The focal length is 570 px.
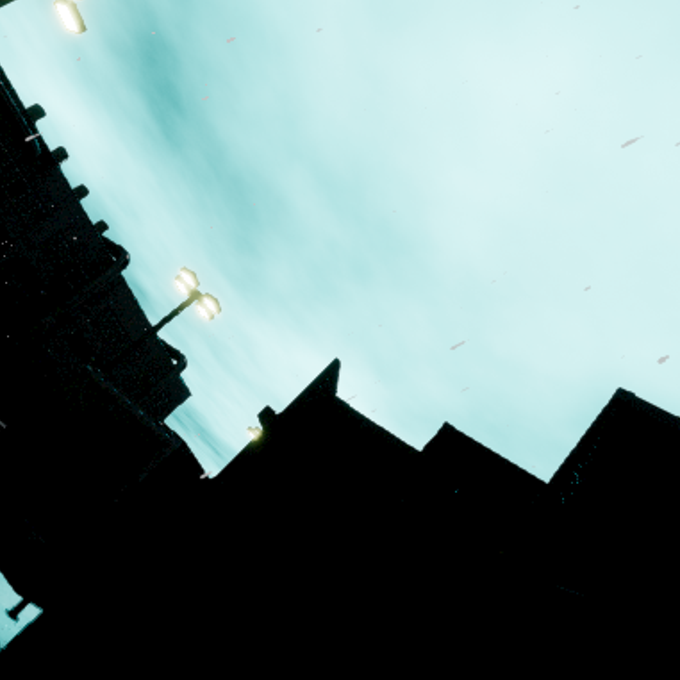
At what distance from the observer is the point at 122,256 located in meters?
46.3

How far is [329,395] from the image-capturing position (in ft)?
20.2

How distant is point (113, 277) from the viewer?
45.8m

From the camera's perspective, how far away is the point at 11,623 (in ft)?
32.1

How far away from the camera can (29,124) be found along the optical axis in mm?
38327
